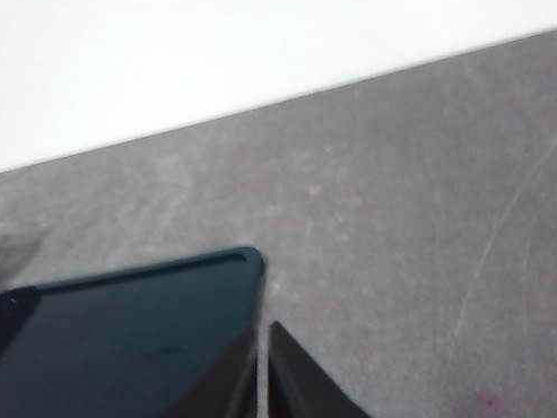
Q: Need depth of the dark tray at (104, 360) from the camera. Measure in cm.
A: It's about 36.0 cm away.
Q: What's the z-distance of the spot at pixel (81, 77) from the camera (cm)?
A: 72.8 cm from the camera.
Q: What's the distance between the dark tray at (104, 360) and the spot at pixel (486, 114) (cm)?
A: I'd say 42.4 cm.
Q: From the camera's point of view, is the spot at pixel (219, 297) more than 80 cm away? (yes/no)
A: no
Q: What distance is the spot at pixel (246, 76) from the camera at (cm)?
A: The spot at pixel (246, 76) sits about 71.5 cm away.
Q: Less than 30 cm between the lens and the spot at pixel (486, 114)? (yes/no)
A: no
